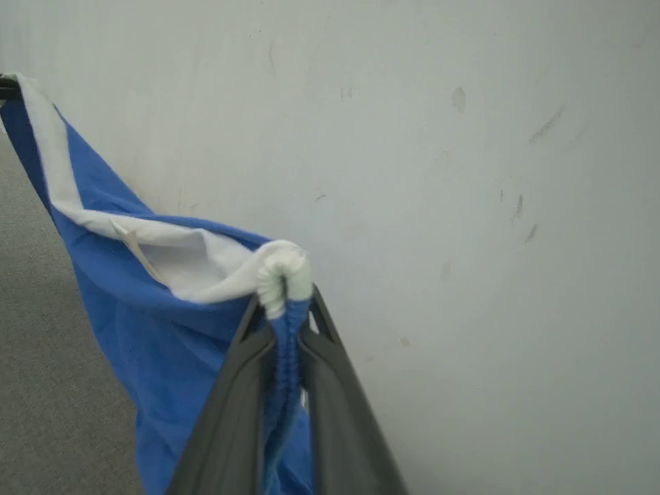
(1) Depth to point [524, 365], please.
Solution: approx. 28.4 cm
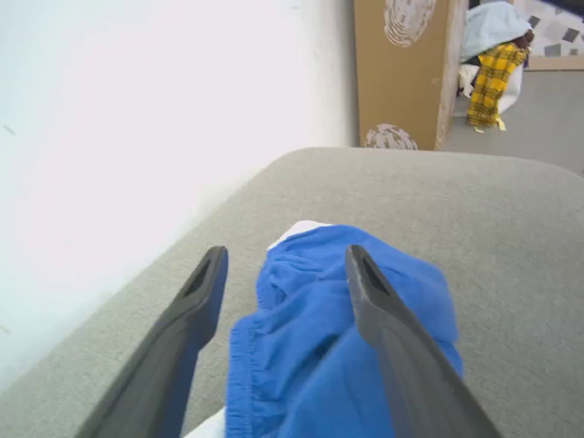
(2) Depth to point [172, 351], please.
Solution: approx. 6.5 cm
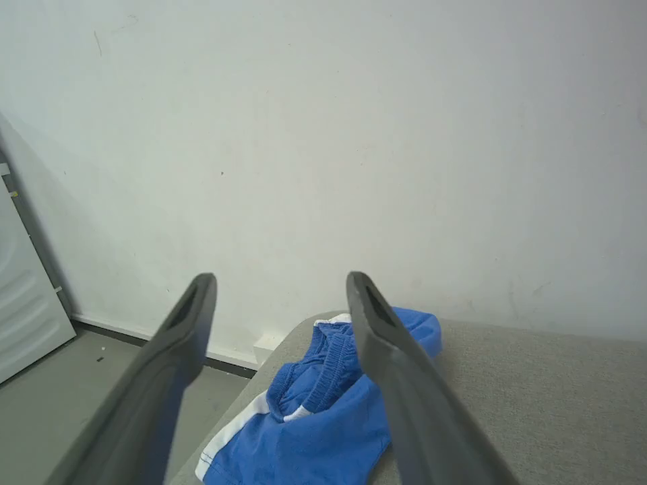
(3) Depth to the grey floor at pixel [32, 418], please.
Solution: approx. 90.5 cm
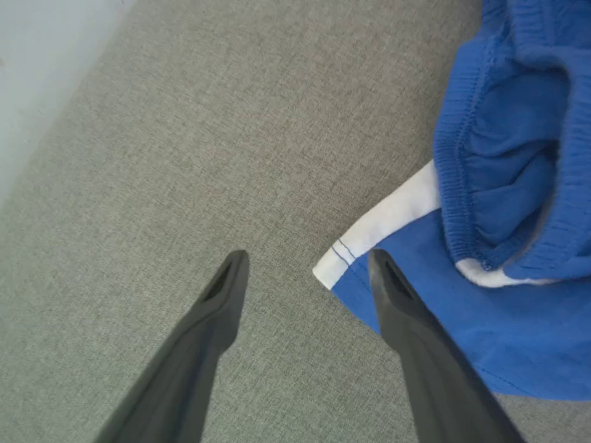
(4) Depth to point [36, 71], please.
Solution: approx. 28.3 cm
